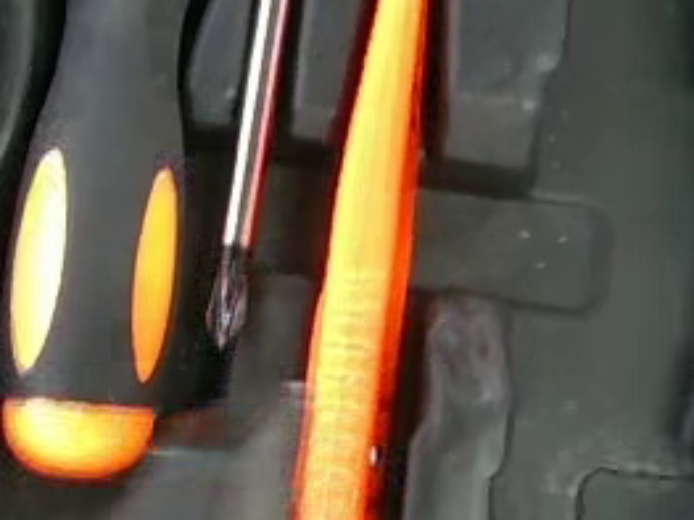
What's the straight distance from the black-and-orange screwdriver near (101, 191) over to the point at (428, 312) (metres)?
Around 0.051 meters
Please tell me the depth of the point at (650, 56) as seen from the camera. Answer in metres.
Around 0.180 meters
Is distance camera to the point at (428, 312) smaller than 0.2 meters? Return a boolean.
True
the camera and the black-and-orange screwdriver near (101, 191) less than 0.1 meters apart? Return a boolean.
False
Of the point at (1, 254) and the point at (658, 43), is the latter farther from the camera? Return a boolean.
True
Give the 3D distance separating the point at (383, 444) and the point at (347, 14). Answer in metres.
Around 0.066 meters
What's the distance between the point at (642, 447) and the point at (650, 56) (metres)?
Around 0.067 meters
